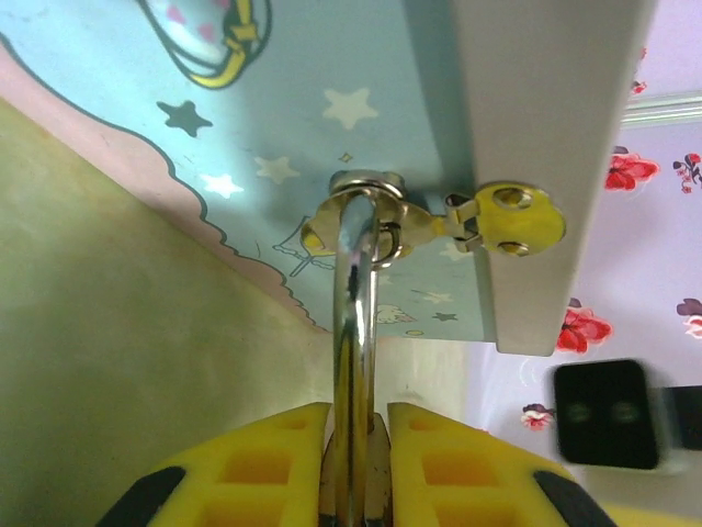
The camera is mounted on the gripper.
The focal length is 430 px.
Judging by depth only, is the padlock at (353, 307) nearer to the viewer than pixel (269, 294)?
A. No
B. Yes
Answer: B
Judging by depth only, is pixel (646, 443) nearer to the viewer than pixel (260, 161)?
A. Yes
B. No
Answer: B
Judging by depth only, is pixel (31, 277) nearer to the viewer than pixel (221, 338)?
A. Yes
B. No
Answer: A
Give me the range from the camera to pixel (166, 139).
A. 0.4 inches
B. 1.4 inches
C. 2.6 inches
D. 0.8 inches
Answer: C
Let me check the distance from the padlock at (353, 307) to pixel (646, 443).
A. 6.4 inches
B. 3.5 inches
Answer: A
How much distance separates the camera from pixel (136, 228)?
A. 5.1 inches
B. 3.1 inches
C. 1.9 inches
Answer: B
